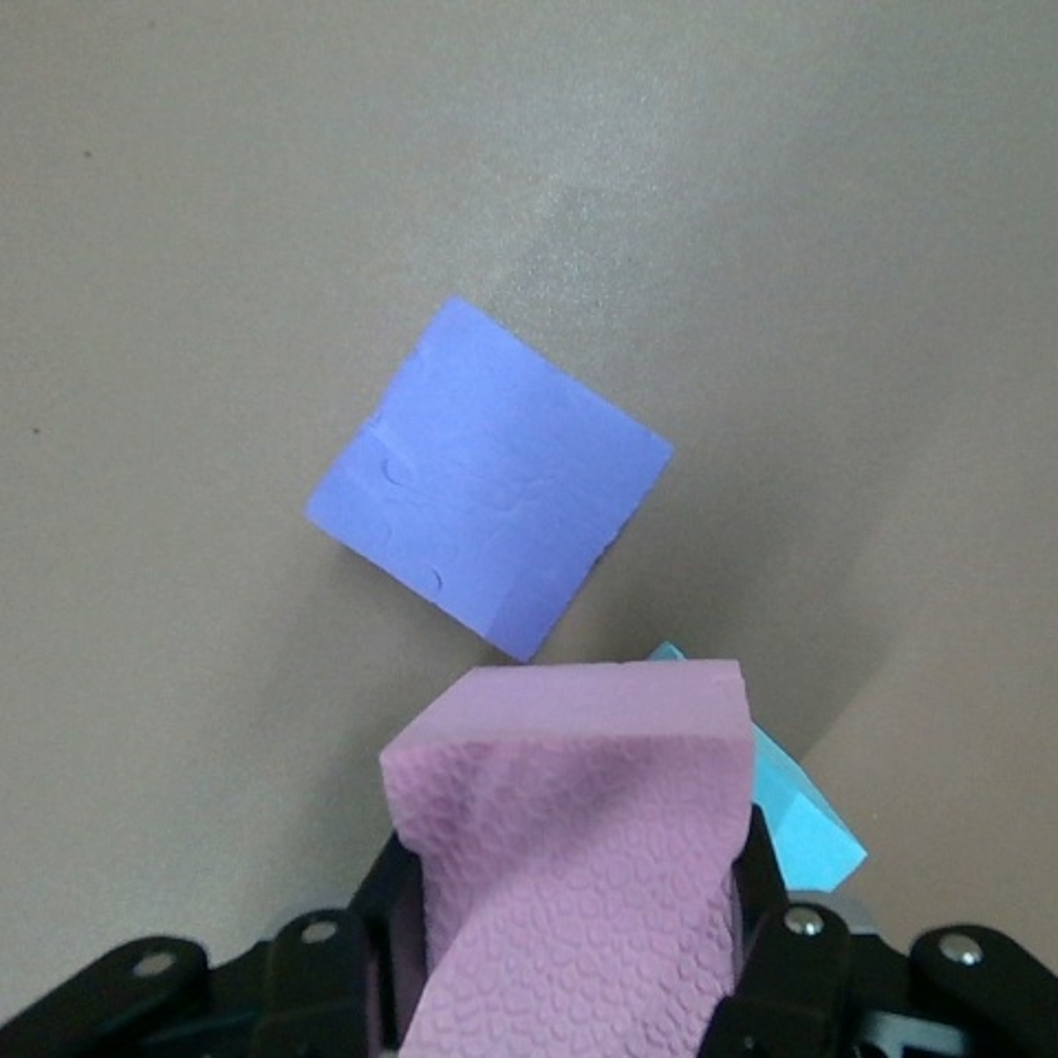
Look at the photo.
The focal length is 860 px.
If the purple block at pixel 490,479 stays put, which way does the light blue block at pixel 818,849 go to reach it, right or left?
left

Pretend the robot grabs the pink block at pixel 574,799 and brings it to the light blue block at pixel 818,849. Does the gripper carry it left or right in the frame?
right

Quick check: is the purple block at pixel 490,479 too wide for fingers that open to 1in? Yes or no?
Yes

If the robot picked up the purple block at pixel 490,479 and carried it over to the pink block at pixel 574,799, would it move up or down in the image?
down

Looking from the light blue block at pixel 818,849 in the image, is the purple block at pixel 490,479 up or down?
up

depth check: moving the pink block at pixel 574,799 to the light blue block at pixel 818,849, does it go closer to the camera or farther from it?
farther

